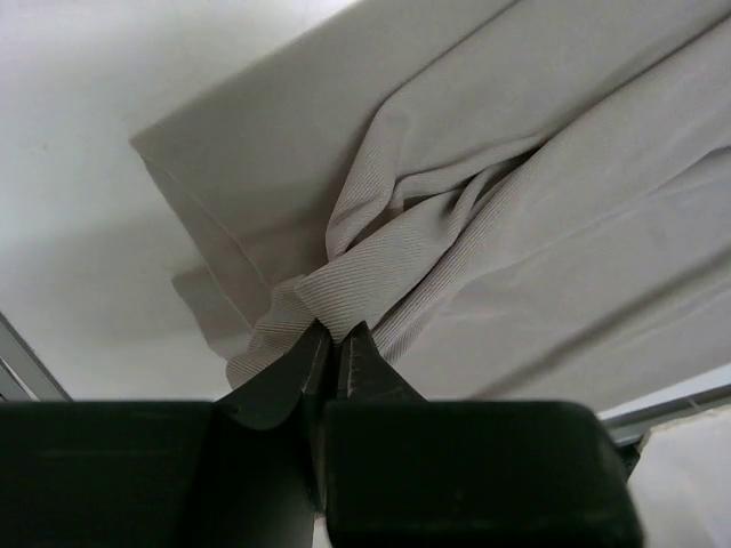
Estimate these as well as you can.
| depth to pixel (496, 444) (centimeters) | 3.2 |
| range pixel (167, 204) to pixel (275, 329) (centimeters) | 6.2 |
| viewer distance to pixel (383, 273) (centimeters) | 15.1 |
| pixel (476, 54) / pixel (383, 273) distance (centimeters) | 8.1 |
| pixel (167, 204) z-depth (centimeters) | 16.2 |
